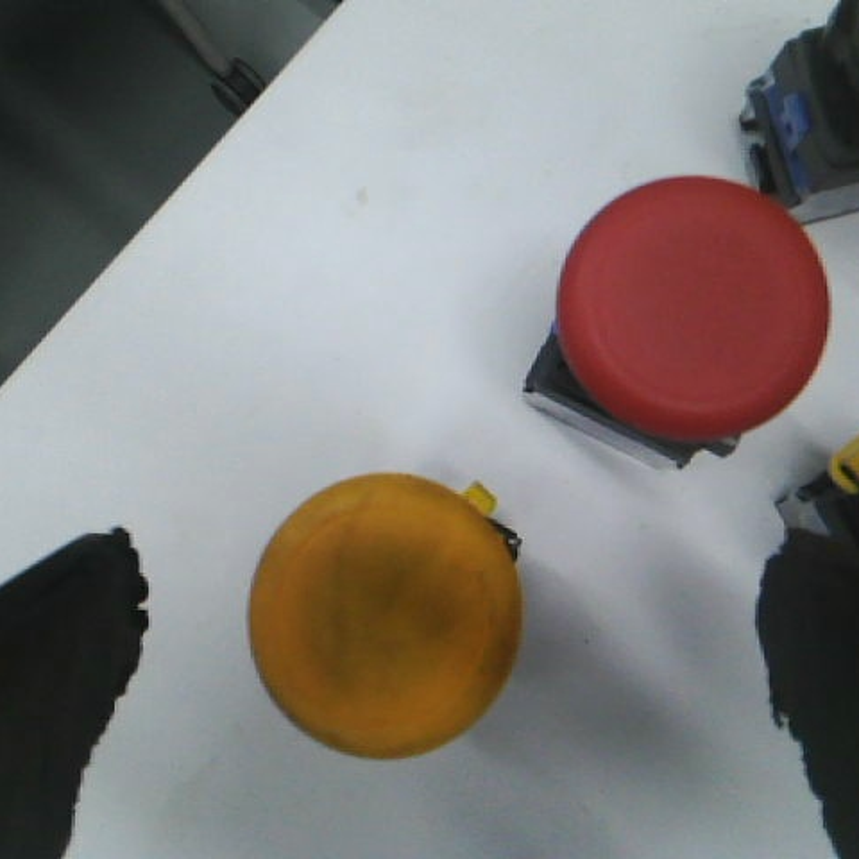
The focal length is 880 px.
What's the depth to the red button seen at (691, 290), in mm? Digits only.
124

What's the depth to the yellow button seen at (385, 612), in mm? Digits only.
119

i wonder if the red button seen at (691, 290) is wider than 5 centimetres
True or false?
false

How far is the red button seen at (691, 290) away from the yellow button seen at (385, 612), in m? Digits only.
0.062

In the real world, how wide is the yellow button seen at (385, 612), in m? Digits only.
0.037

